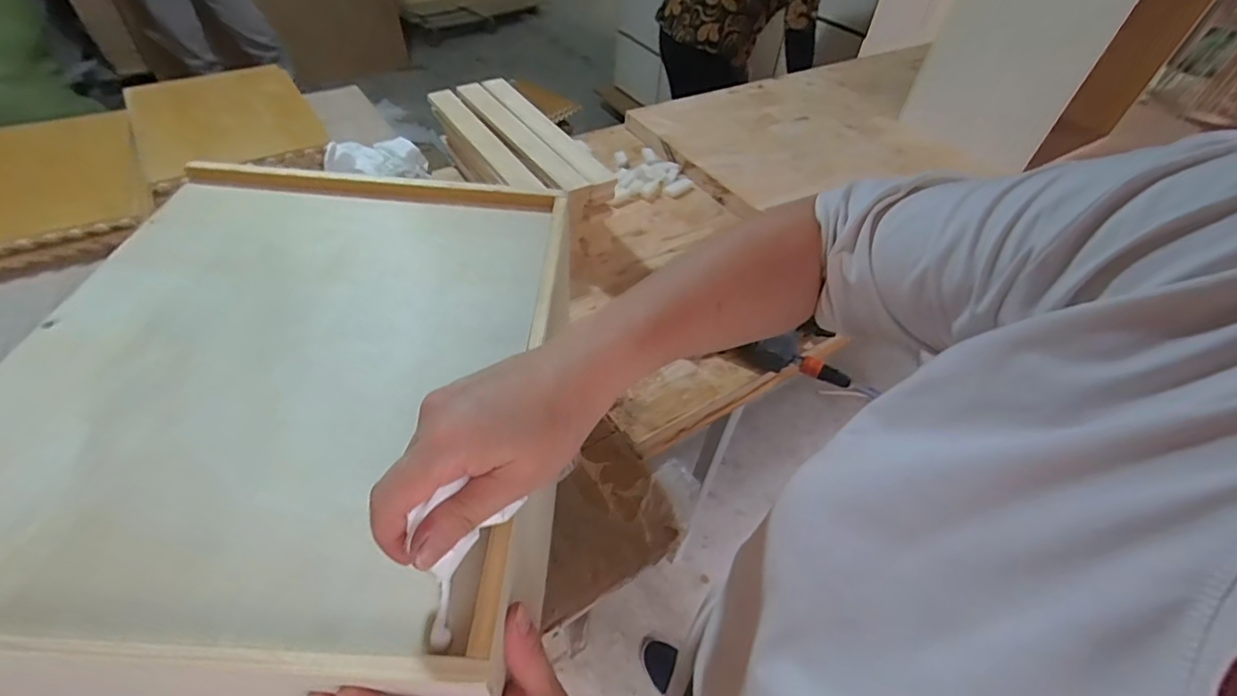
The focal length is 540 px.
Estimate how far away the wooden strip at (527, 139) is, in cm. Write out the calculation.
Opposite edges: (459, 85), (574, 189)
Physical size ~ 24.3 cm
Size in pixels = sqrt((574 - 459)**2 + (189 - 85)**2) = 155 px
Depth = focal length * physical size / size in pixels = 540 * 24.3 / 155 = 84.7 cm
